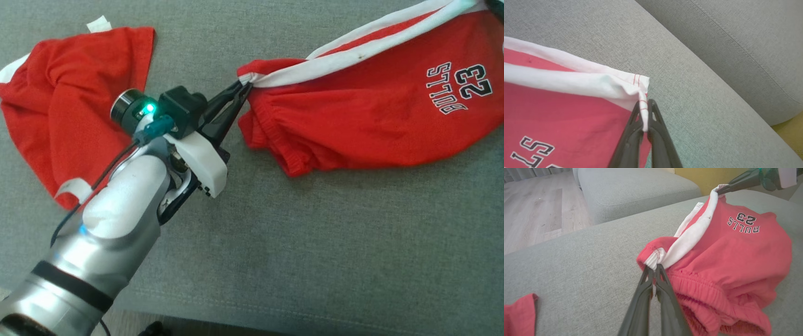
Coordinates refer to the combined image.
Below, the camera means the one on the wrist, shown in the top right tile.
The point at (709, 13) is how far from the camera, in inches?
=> 12.6in
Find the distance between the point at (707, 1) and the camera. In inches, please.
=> 12.8in
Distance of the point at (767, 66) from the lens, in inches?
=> 12.4in
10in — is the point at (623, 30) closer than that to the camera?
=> Yes
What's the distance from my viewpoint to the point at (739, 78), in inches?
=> 13.3in
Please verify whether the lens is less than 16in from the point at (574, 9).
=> Yes
